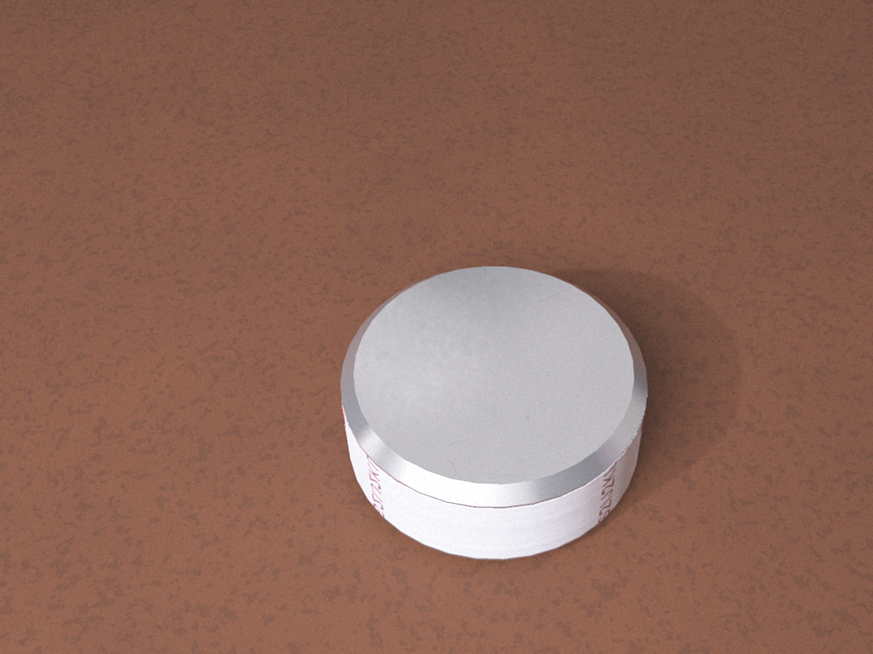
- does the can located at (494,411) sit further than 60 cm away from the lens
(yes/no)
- no
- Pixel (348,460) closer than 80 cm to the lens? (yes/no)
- yes
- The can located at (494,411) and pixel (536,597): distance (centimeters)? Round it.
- 5 cm
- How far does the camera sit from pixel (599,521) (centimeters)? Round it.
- 32 cm
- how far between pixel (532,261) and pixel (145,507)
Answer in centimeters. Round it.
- 15 cm
